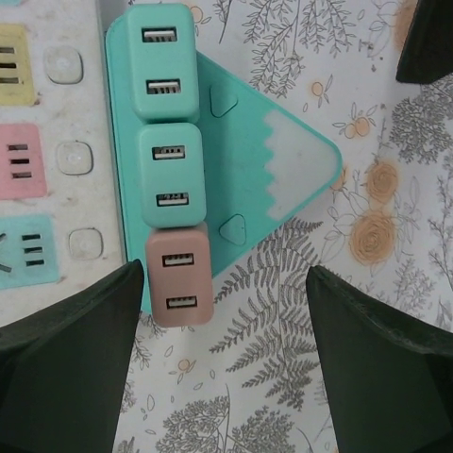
Would the power strip near [19, 142] have a bigger row number than the pink plug near [176, 278] in an image array where row 0 is the top?
Answer:
No
Trimming the picture from its left side, which would disappear sooner: the power strip near [19, 142] or the pink plug near [176, 278]?
Answer:
The power strip
If this photo were rotated 90 degrees clockwise, would the power strip near [19, 142] end up nearer the top or bottom?
Answer:
Top
If I'm looking into the lens and want the pink plug near [176, 278] moved next to the teal triangular socket block near [255, 160], do I move it to my left or right?
Answer:
Left
If a level laser beam moves downward across the image from its top, which of the pink plug near [176, 278] or the power strip near [19, 142] does it cross first?
Answer:
The power strip
